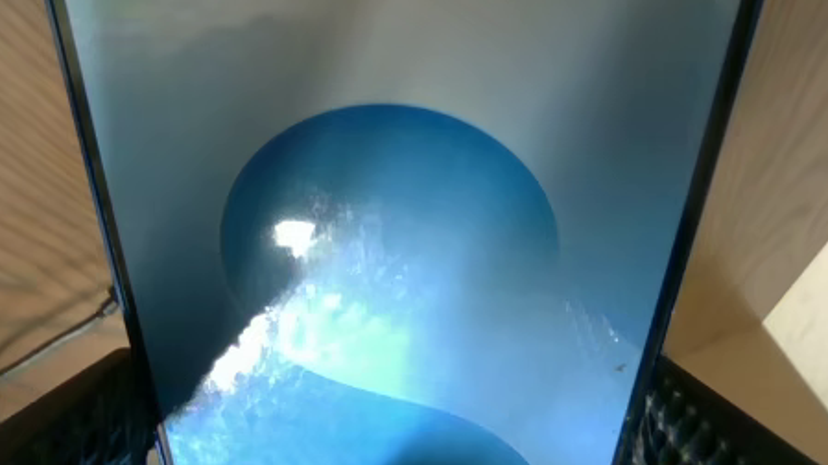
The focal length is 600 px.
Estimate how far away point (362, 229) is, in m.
0.078
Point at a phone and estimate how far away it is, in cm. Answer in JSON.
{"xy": [404, 37], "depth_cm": 6.7}
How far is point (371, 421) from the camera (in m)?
0.090
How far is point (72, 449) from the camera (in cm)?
7.2
